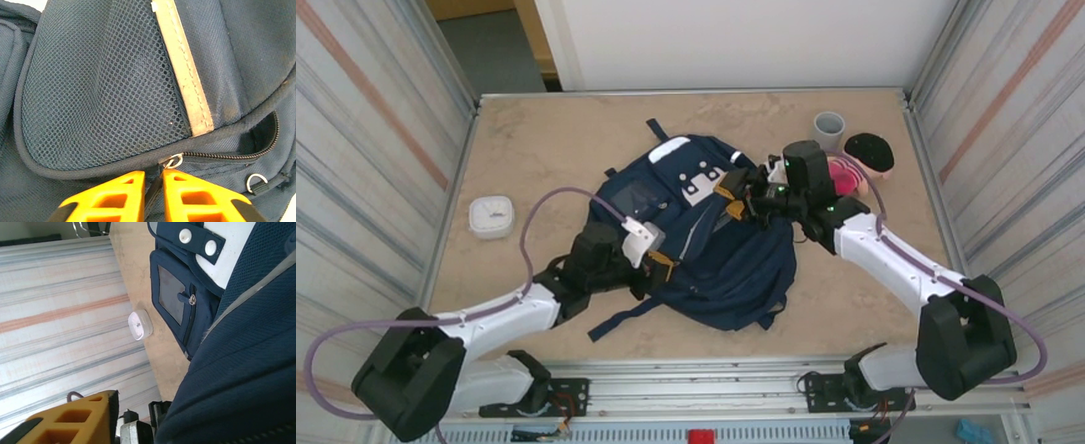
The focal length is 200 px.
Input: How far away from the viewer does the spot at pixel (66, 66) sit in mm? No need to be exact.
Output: around 108 millimetres
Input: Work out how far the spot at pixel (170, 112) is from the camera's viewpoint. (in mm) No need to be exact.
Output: around 84 millimetres
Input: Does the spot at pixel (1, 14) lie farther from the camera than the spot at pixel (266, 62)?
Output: yes
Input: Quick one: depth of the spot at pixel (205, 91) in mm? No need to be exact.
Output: around 83 millimetres
